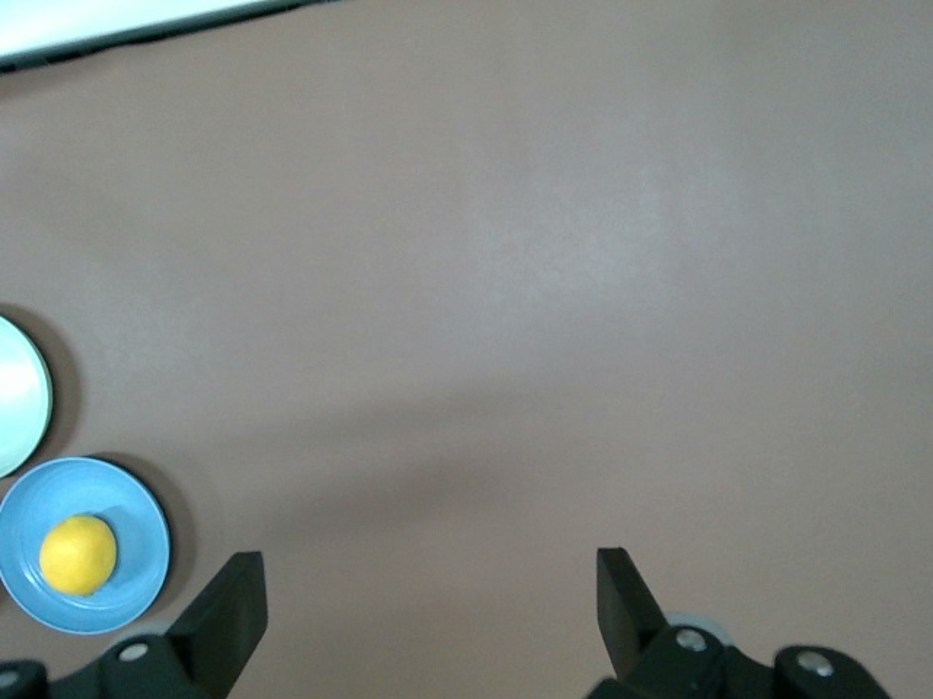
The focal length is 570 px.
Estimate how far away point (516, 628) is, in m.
0.611
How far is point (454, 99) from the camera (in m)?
0.577
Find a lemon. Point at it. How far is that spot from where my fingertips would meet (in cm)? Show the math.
Where the fingertips would meet: at (433, 556), depth ≈ 16.4 cm
Lemon: at (79, 549), depth ≈ 58.1 cm
Forward = object depth - fingertip depth = 58.1 - 16.4 = 41.7 cm
Right of the fingertips ≈ -39.5 cm
Down from the fingertips ≈ 14.6 cm
Total distance = √(forward² + right² + down²) = √(41.7² + (-39.5)² + 14.6²) = 59.3 cm
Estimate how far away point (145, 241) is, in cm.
61.2
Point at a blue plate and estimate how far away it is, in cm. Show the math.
Location: (60, 488)
Edge pixels: (85, 457), (85, 634)
Size in the image = 634 - 457 = 177 px
Real size ≈ 19.8 cm
Depth = focal length × real size / size in the image = 570 × 19.8 / 177 = 63.8 cm
